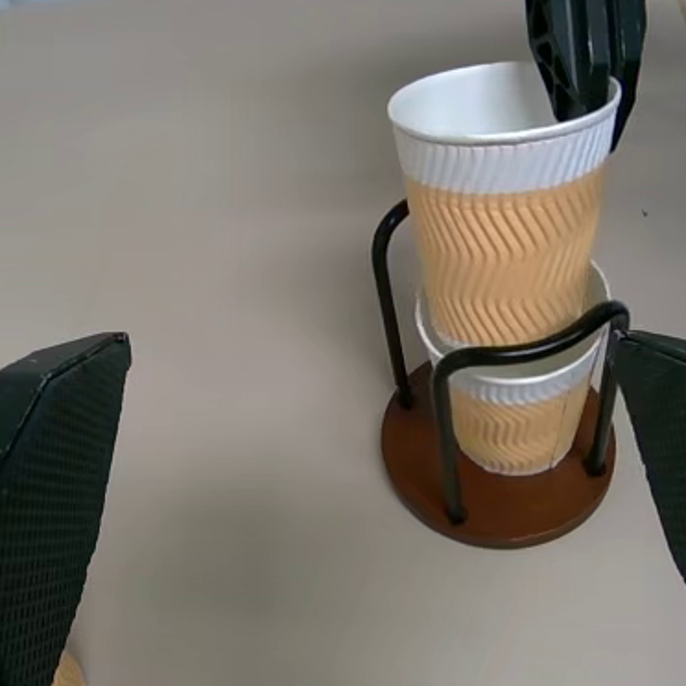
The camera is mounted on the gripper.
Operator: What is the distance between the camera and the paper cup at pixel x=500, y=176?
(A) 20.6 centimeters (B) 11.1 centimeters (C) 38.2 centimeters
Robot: A
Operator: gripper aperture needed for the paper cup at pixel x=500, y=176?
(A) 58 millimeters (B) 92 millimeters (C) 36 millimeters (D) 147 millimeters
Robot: A
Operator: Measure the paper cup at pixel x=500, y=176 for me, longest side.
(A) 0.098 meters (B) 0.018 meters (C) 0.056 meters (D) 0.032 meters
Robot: A
